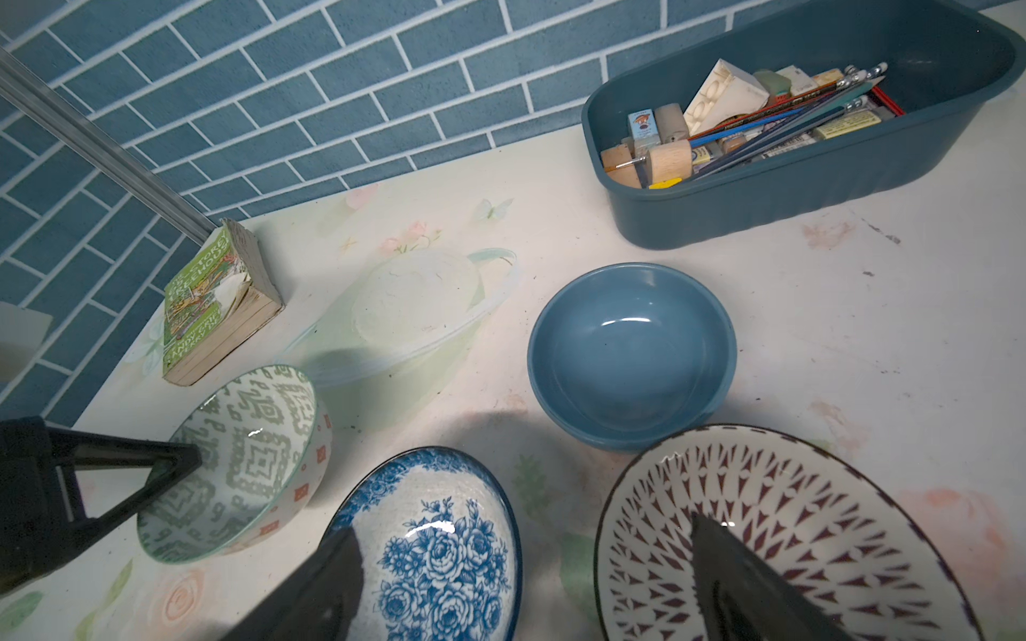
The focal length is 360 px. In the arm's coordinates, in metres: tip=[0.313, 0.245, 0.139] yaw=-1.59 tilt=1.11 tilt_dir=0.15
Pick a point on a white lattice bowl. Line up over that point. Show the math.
White lattice bowl: pixel (258, 428)
Going straight down, the gripper lands at: (595, 571)
Offset right in the image: about -0.234 m
Offset up in the image: about 0.086 m
Image right, in the arm's axes = (cos(yaw), sin(yaw)) = (cos(-1.59), sin(-1.59)) = (-0.019, -1.000)
Image up, in the arm's axes = (-sin(yaw), cos(yaw)) = (1.000, -0.019)
Move = offset right * image right + offset up * image up = -0.234 * (-0.019, -1.000) + 0.086 * (1.000, -0.019) = (0.090, 0.232) m
Target = tip + move = (0.313, 0.245) + (0.090, 0.232) = (0.403, 0.477) m
Length of the move = sqrt(0.090^2 + 0.232^2) = 0.249 m
Lined up to begin with (within 0.02 m)? 0.249 >= 0.02, so no
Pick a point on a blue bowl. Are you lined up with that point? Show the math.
Blue bowl: pixel (632, 350)
Going straight down, the gripper lands at: (595, 571)
Offset right in the image: about 0.041 m
Offset up in the image: about 0.120 m
Image right, in the arm's axes = (cos(yaw), sin(yaw)) = (cos(-1.59), sin(-1.59)) = (-0.019, -1.000)
Image up, in the arm's axes = (-sin(yaw), cos(yaw)) = (1.000, -0.019)
Move = offset right * image right + offset up * image up = 0.041 * (-0.019, -1.000) + 0.120 * (1.000, -0.019) = (0.119, -0.043) m
Target = tip + move = (0.313, 0.245) + (0.119, -0.043) = (0.432, 0.202) m
Length of the move = sqrt(0.119^2 + (-0.043)^2) = 0.127 m
Lined up (within 0.02 m)? 0.127 >= 0.02, so no
